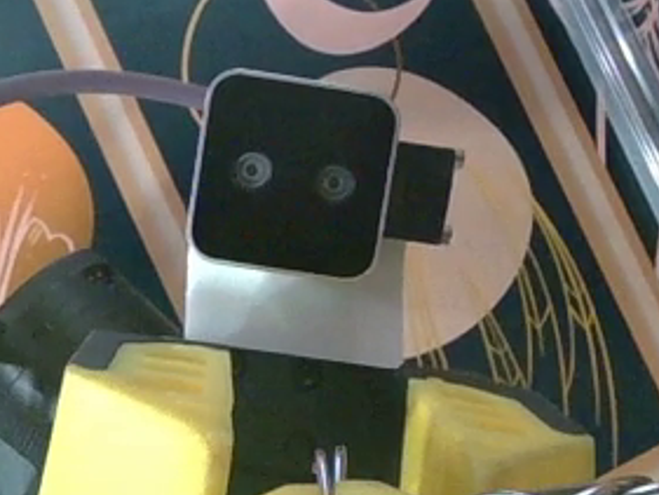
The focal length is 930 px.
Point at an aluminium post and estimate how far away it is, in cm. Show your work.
Location: (620, 69)
Endpoints: (592, 79), (644, 54)
Size in pixels = √((644 − 592)² + (79 − 54)²) = 58 px
Actual size ≈ 4.9 cm
Distance = focal length × actual size ÷ size in pixels = 930 × 4.9 ÷ 58 = 78.6 cm
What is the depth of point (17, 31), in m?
0.77
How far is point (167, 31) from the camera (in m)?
0.79
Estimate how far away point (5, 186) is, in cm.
75.9
